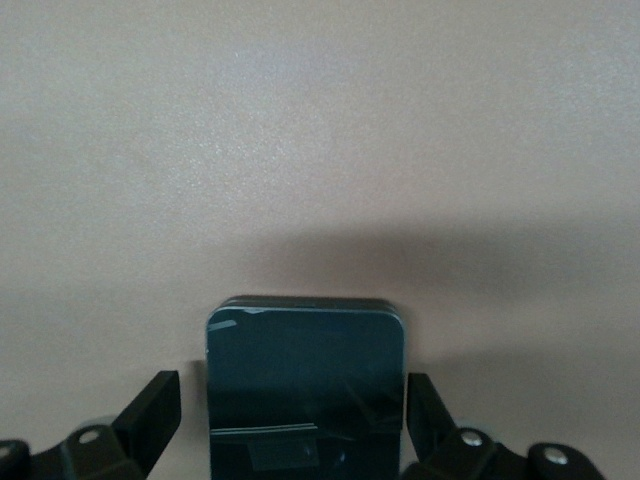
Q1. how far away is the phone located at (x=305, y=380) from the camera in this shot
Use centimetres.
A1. Approx. 14.0 centimetres.

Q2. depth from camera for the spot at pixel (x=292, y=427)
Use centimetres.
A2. Approx. 14.1 centimetres.

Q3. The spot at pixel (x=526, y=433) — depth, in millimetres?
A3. Approx. 153 millimetres.

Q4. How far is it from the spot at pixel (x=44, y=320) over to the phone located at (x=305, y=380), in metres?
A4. Approx. 0.111 metres.

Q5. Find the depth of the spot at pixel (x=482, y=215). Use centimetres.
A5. Approx. 14.6 centimetres.

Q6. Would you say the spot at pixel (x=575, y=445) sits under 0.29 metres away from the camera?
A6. Yes.

